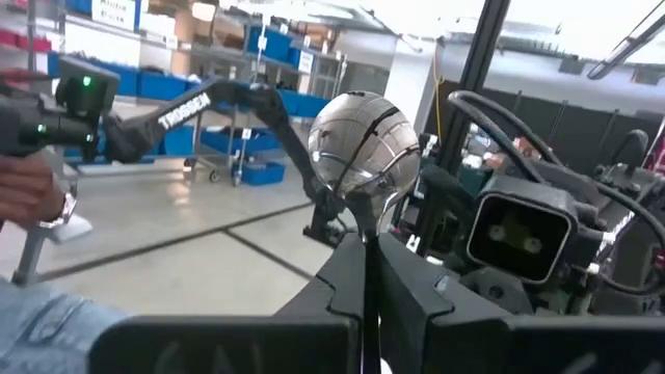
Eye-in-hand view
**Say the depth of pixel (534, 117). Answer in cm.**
411.3 centimetres

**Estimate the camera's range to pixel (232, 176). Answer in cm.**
364.5 centimetres

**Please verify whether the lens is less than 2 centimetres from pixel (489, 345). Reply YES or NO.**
NO

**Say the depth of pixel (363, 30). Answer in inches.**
184.7 inches

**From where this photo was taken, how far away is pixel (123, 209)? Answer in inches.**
97.7 inches

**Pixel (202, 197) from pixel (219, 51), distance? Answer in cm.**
144.7 centimetres

